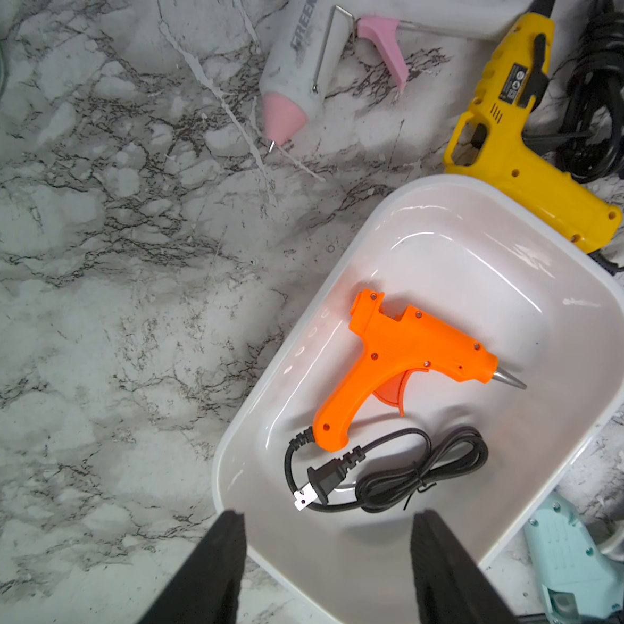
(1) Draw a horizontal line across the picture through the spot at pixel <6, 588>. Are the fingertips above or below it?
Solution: above
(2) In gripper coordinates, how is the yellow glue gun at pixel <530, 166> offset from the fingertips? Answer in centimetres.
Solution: right 13 / up 7 / forward 17
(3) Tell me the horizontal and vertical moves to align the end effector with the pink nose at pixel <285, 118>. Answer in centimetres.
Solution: left 2 / up 10
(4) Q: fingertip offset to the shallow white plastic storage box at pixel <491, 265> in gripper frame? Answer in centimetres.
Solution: right 11 / up 1 / forward 17
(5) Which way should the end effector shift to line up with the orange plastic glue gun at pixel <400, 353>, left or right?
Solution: right
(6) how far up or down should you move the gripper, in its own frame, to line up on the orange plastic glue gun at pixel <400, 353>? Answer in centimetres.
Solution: down 3
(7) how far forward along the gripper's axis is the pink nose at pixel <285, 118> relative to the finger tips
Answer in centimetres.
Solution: 20
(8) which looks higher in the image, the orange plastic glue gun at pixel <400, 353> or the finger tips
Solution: the orange plastic glue gun at pixel <400, 353>
